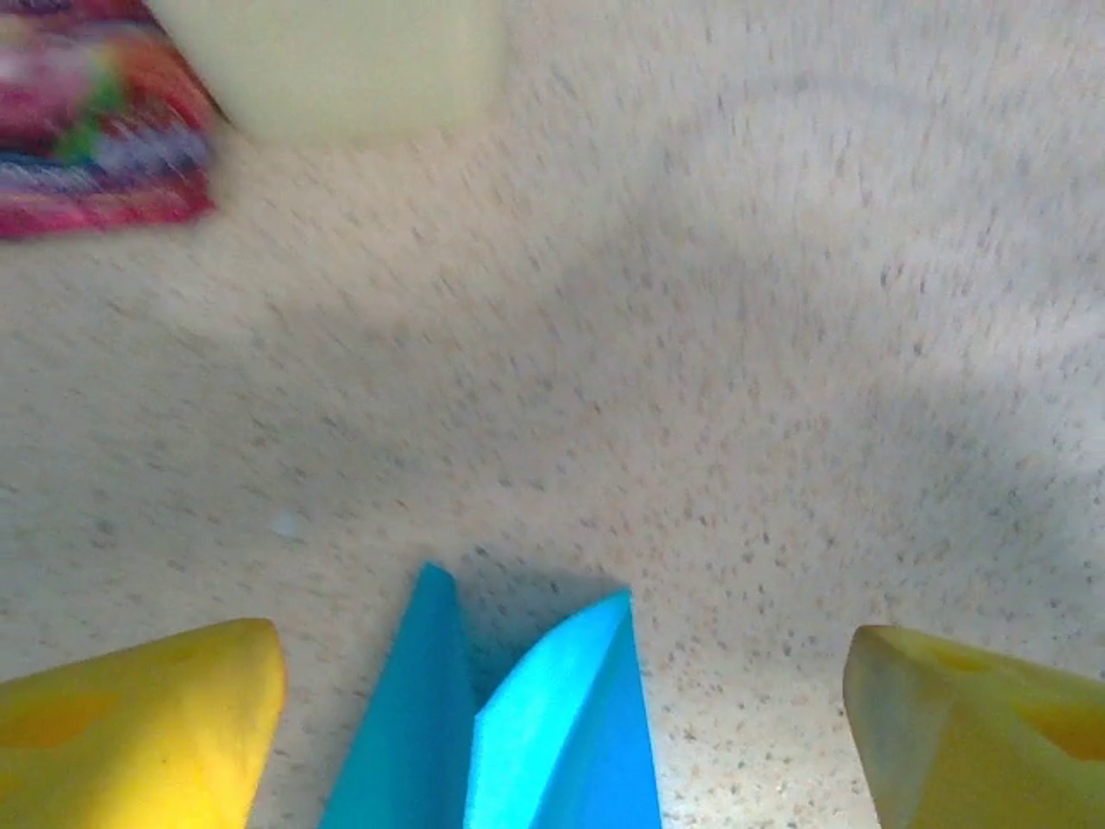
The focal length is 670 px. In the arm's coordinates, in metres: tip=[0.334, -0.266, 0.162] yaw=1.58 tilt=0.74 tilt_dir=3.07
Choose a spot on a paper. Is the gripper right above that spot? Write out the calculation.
Paper: pixel (555, 755)
Going straight down, the gripper lands at: (536, 620)
Offset right in the image ≈ 0.007 m
Offset up in the image ≈ -0.042 m
Image right, in the arm's axes = (cos(yaw), sin(yaw)) = (cos(1.58), sin(1.58)) = (-0.009, 1.000)
Image up, in the arm's axes = (-sin(yaw), cos(yaw)) = (-1.000, -0.009)
Move = offset right · image right + offset up · image up = 0.007 · (-0.009, 1.000) + (-0.042) · (-1.000, -0.009) = (0.042, 0.007) m
Goal = tip + move = (0.334, -0.266) + (0.042, 0.007) = (0.376, -0.259) m
Length of the move = √(0.042² + 0.007²) = 0.043 m
Lined up (within 0.02 m)? 0.043 ≥ 0.02, so no
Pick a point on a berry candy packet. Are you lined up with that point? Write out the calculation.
Berry candy packet: pixel (106, 111)
Going straight down, the gripper lands at: (536, 620)
Offset right in the image ≈ -0.167 m
Offset up in the image ≈ 0.187 m
Image right, in the arm's axes = (cos(yaw), sin(yaw)) = (cos(1.58), sin(1.58)) = (-0.009, 1.000)
Image up, in the arm's axes = (-sin(yaw), cos(yaw)) = (-1.000, -0.009)
Move = offset right · image right + offset up · image up = -0.167 · (-0.009, 1.000) + 0.187 · (-1.000, -0.009) = (-0.185, -0.169) m
Goal = tip + move = (0.334, -0.266) + (-0.185, -0.169) = (0.149, -0.435) m
Length of the move = √((-0.185)² + (-0.169)²) = 0.251 m
Lined up (within 0.02 m)? 0.251 ≥ 0.02, so no
